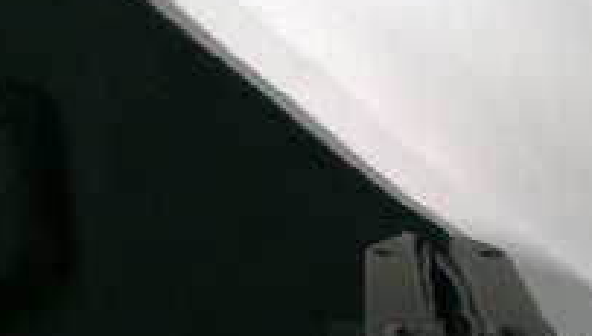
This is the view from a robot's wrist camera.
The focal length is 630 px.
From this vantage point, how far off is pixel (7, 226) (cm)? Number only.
11.7
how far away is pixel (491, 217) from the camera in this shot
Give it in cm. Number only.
11.2
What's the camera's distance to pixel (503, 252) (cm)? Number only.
10.3
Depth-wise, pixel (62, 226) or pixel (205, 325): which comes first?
pixel (205, 325)
